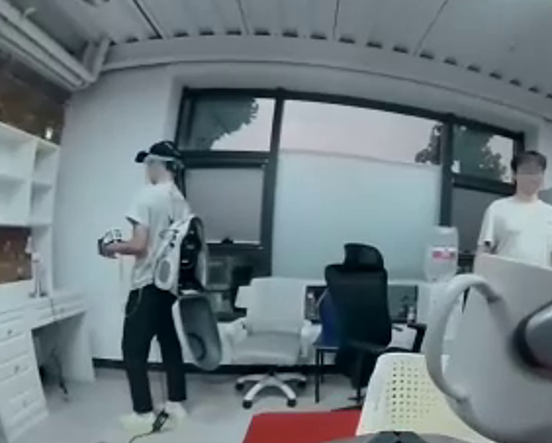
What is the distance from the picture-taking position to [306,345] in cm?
193.1

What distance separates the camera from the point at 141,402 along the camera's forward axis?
1709 mm

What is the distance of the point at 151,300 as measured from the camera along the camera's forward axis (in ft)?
5.810

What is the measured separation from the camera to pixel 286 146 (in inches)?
114.67

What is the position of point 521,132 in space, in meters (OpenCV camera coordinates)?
(2.514, -1.140, 2.500)

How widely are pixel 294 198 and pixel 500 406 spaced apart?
109.01 inches

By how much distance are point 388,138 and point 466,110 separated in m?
0.847

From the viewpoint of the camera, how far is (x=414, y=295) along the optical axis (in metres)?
2.644

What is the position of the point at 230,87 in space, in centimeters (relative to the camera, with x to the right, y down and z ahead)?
(-48.7, -128.9, 300.9)

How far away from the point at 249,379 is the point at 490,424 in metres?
2.352

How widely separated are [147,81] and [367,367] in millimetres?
2975

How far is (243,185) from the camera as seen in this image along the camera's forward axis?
2929 millimetres

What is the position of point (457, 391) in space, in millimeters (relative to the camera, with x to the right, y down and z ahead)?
(86, 85, 112)

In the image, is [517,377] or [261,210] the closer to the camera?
[517,377]

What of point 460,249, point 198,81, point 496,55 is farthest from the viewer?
point 198,81

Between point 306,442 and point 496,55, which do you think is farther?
point 496,55

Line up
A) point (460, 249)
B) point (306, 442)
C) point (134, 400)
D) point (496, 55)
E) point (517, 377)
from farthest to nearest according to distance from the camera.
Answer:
point (460, 249) → point (496, 55) → point (134, 400) → point (306, 442) → point (517, 377)

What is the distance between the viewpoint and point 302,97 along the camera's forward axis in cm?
293.6

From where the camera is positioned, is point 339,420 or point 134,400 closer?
point 339,420

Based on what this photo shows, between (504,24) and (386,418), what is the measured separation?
2.655m

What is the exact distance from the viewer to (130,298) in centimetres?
181.0

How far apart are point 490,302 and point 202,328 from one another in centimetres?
183.5

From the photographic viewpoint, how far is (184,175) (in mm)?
3030
